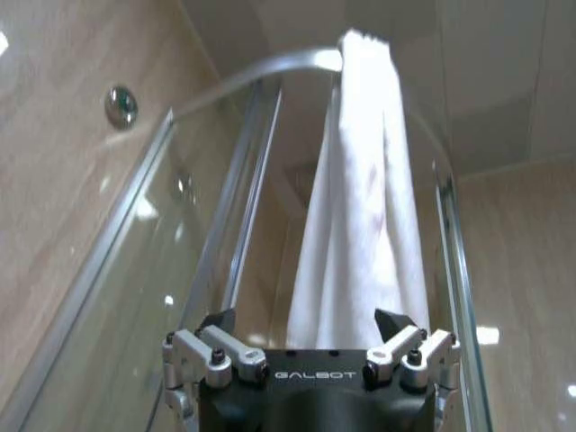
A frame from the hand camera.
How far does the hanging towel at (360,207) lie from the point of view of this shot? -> ~40.3 cm
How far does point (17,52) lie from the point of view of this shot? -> ~68.3 cm
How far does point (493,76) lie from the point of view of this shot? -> ~106.3 cm
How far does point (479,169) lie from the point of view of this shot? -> ~130.2 cm
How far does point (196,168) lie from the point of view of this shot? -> ~108.0 cm
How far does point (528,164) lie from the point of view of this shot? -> ~123.6 cm
